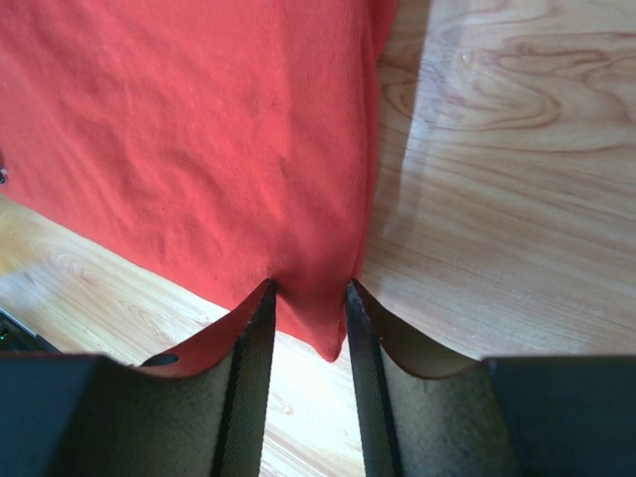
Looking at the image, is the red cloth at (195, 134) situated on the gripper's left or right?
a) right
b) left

b)

